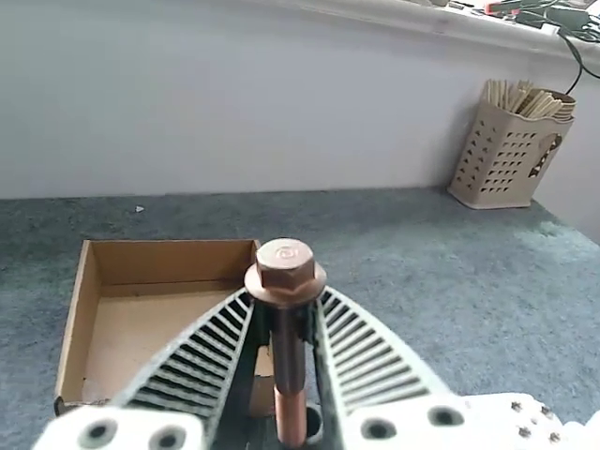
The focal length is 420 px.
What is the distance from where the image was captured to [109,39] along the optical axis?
1.367 feet

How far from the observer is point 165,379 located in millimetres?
89

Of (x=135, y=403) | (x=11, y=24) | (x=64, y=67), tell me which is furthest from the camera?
(x=64, y=67)

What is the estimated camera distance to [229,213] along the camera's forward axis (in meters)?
0.530

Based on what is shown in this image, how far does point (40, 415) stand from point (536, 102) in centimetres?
69.4

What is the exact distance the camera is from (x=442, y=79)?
0.603m

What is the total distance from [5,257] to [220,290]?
20.1cm

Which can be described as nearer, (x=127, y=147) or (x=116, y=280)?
(x=116, y=280)

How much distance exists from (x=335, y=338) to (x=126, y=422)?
0.155 feet

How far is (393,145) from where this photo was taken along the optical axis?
638 mm

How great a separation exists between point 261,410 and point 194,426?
0.739 ft

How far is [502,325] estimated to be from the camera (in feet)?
1.485

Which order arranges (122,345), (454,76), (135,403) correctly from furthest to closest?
(454,76), (122,345), (135,403)

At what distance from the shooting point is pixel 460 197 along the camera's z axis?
0.703 m

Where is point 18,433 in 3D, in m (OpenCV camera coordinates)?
(-0.181, 0.134, 0.270)

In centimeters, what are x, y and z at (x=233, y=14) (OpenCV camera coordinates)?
(-7.0, -22.1, 44.7)

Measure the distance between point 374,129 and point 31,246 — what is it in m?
0.445

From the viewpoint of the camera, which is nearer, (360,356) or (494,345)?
(360,356)

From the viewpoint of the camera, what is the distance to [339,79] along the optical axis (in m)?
0.539

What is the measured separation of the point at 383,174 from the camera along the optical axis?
2.185ft

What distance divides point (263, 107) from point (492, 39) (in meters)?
0.325

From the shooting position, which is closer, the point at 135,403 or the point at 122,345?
the point at 135,403

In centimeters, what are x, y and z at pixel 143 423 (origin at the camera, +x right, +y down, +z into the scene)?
(-2.7, 3.4, 7.3)
